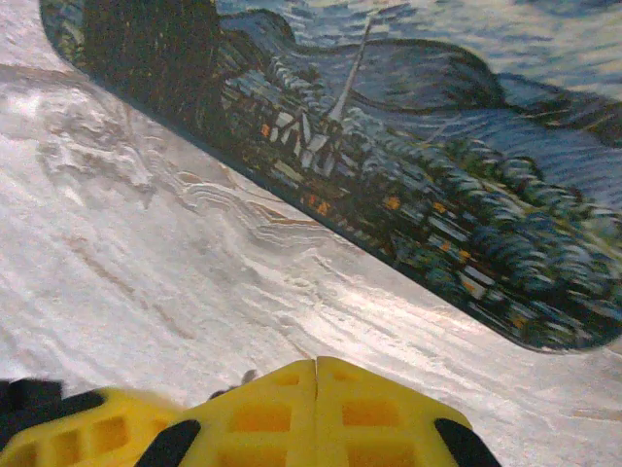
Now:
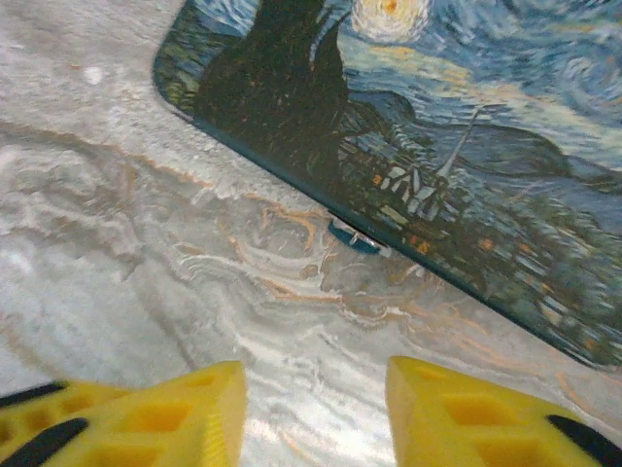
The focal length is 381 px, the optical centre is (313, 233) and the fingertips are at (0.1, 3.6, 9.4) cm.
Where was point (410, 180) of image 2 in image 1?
[300, 128]
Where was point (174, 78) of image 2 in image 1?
[62, 30]
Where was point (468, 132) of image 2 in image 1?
[361, 55]
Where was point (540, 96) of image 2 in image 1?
out of view
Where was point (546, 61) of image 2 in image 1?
out of view
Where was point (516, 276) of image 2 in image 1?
[430, 242]
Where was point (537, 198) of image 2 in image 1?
[455, 142]
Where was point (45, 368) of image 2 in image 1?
[113, 279]
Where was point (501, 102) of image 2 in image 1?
[402, 2]
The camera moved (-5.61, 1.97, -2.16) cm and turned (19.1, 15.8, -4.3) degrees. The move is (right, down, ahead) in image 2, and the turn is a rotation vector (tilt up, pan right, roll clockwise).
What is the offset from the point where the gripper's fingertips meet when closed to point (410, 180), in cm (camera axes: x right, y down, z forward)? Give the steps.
Same point in image 1: (300, 128)
Lens distortion: small
Without the rotation = (300, 128) rotated by (-19.1, -15.8, 4.3) degrees = (196, 252)
Parallax in x = 196 - 410 = -214 px
Pixels from centre = 196 - 313 = -117 px
Depth = (focal length × move right - pixels from centre × move ahead) / parallax = (381 × (-5.61) - (-117) × (-2.16)) / (-214) = (-2137.41 - 252.72) / (-214) = -2390.13 / (-214) = 11.2 cm
Right of the camera = (x - centre x) × depth / focal length = (410 - 313) × 11.2 / 381 = 2.9 cm
Down from the camera = (y - centre y) × depth / focal length = (180 - 233) × 11.2 / 381 = -1.6 cm
From the fingertips = (right, down, depth) - fingertips = (2.9, -1.6, 11.2) - (0.1, 3.6, 9.4) = (2.8, -5.2, 1.8) cm
Between the fingers? no
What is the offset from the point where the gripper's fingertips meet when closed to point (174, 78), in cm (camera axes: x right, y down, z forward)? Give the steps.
Same point in image 1: (62, 30)
Lens distortion: small
Without the rotation = (62, 30) rotated by (-19.1, -15.8, 4.3) degrees = (-59, 122)
Parallax in x = -59 - 174 = -233 px
Pixels from centre = -59 - 313 = -372 px
Depth = (focal length × move right - pixels from centre × move ahead) / parallax = (381 × (-5.61) - (-372) × (-2.16)) / (-233) = (-2137.41 - 803.52) / (-233) = -2940.93 / (-233) = 12.6 cm
Right of the camera = (x - centre x) × depth / focal length = (174 - 313) × 12.6 / 381 = -4.6 cm
Down from the camera = (y - centre y) × depth / focal length = (78 - 233) × 12.6 / 381 = -5.1 cm
From the fingertips = (right, down, depth) - fingertips = (-4.6, -5.1, 12.6) - (0.1, 3.6, 9.4) = (-4.7, -8.7, 3.2) cm
Between the fingers? no
